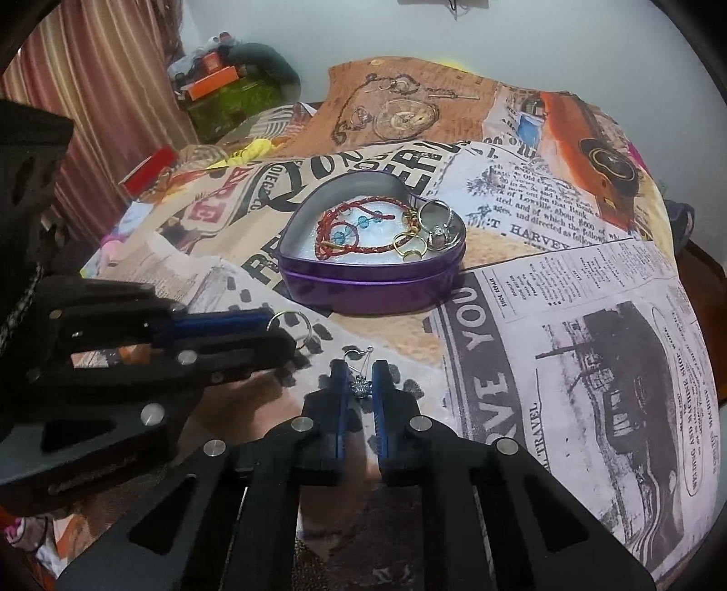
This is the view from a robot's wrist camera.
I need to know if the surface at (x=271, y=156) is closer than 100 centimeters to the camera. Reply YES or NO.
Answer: YES
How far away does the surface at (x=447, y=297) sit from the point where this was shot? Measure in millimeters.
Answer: about 148 millimeters
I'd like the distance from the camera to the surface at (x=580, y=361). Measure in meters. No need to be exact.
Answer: about 0.11 meters
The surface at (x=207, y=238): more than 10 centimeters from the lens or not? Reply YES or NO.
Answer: YES
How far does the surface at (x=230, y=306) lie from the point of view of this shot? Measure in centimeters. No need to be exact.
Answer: about 16 centimeters
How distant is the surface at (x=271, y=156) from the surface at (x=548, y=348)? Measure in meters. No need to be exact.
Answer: about 0.56 meters
